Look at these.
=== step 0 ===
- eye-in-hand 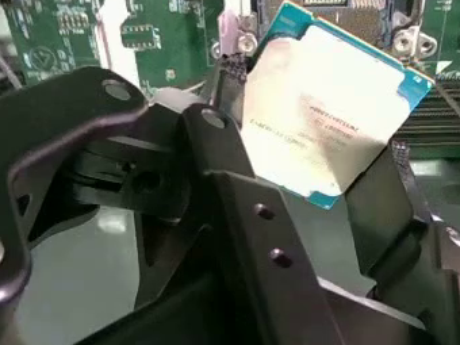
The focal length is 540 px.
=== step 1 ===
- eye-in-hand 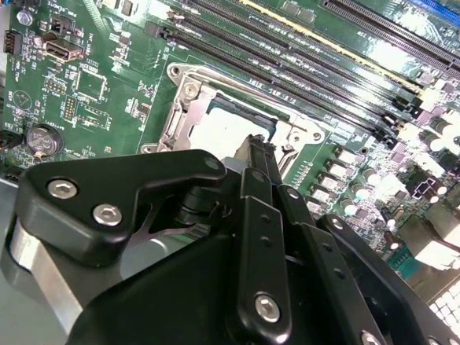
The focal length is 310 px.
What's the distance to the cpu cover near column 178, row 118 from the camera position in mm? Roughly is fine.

190

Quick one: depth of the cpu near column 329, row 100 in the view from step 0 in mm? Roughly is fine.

144

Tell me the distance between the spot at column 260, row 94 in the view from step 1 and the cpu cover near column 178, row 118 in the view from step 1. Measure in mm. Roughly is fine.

51

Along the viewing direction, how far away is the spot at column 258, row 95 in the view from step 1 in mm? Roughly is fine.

183

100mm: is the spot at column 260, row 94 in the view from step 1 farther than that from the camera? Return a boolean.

true

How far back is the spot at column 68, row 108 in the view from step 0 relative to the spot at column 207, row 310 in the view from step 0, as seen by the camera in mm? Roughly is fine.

20

